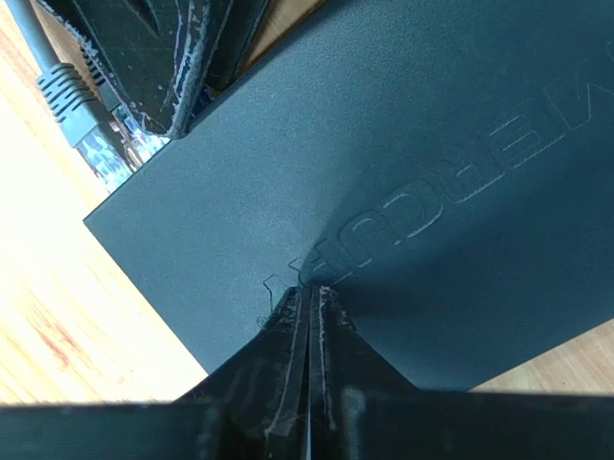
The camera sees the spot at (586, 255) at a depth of 13.5 centimeters.
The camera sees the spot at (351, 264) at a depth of 14.7 centimeters.
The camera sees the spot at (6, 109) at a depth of 18.8 centimeters.
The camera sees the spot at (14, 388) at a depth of 22.7 centimeters.
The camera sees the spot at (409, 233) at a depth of 14.2 centimeters.
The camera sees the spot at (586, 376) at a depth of 16.6 centimeters.
